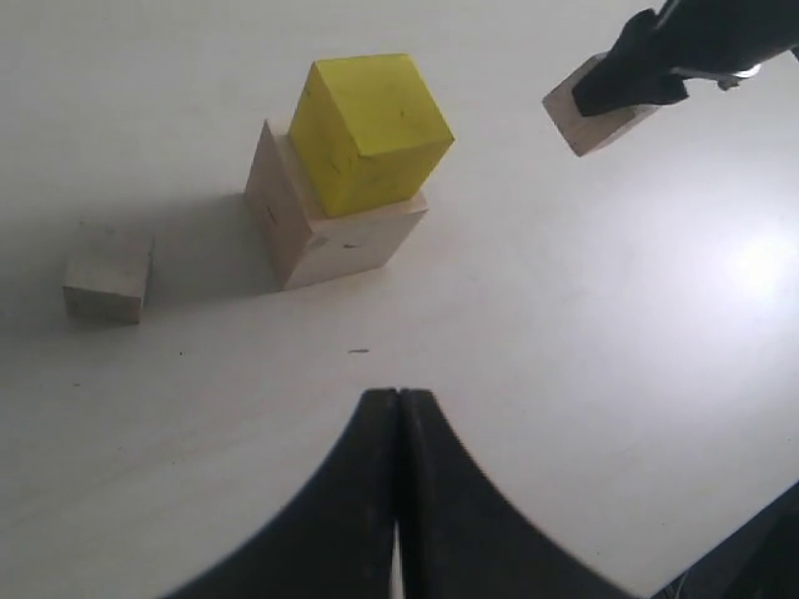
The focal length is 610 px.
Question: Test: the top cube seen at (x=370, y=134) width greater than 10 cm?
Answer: no

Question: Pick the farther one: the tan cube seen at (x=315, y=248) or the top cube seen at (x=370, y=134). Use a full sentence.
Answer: As for the tan cube seen at (x=315, y=248) and the top cube seen at (x=370, y=134), the farther away is the tan cube.

